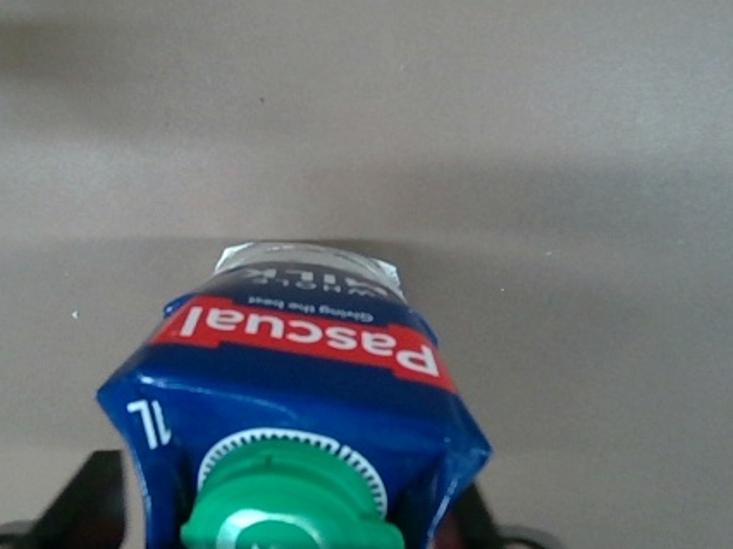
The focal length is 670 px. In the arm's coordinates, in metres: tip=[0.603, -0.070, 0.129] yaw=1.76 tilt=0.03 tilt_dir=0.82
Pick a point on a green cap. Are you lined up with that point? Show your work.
Green cap: pixel (288, 537)
Going straight down, the gripper lands at: (289, 360)
Offset right in the image ≈ 0.004 m
Offset up in the image ≈ 0.028 m, after correcting for the viewing angle (in raw pixels, the point is below the landing spot)
Image right, in the arm's axes = (cos(yaw), sin(yaw)) = (cos(1.76), sin(1.76)) = (-0.188, 0.982)
Image up, in the arm's axes = (-sin(yaw), cos(yaw)) = (-0.982, -0.188)
Move = offset right × image right + offset up × image up = 0.004 × (-0.188, 0.982) + 0.028 × (-0.982, -0.188) = (-0.028, -0.001) m
New position = tip + move = (0.603, -0.070) + (-0.028, -0.001) = (0.575, -0.071) m
Distance to move = √((-0.028)² + (-0.001)²) = 0.028 m
Lined up (within 0.02 m)? 0.028 ≥ 0.02, so no
